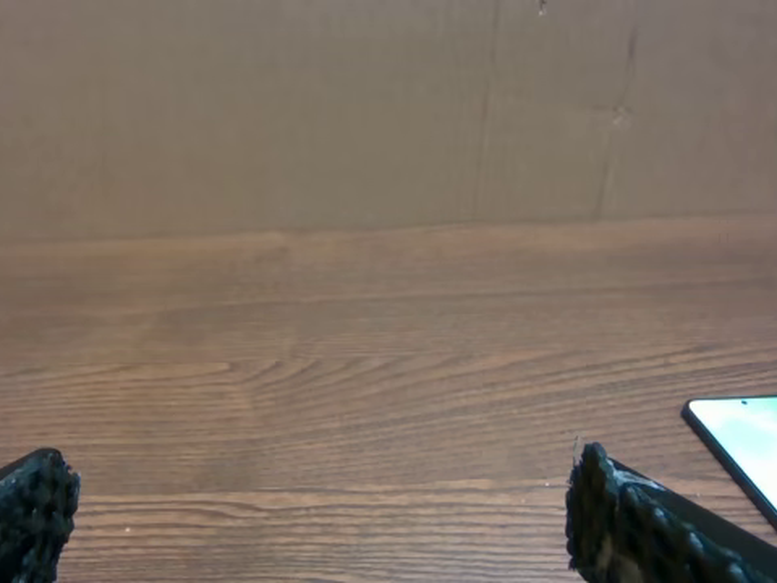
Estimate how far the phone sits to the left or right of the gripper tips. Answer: Right: 26.4 cm
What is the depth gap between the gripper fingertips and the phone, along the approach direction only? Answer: Approx. 16.7 cm
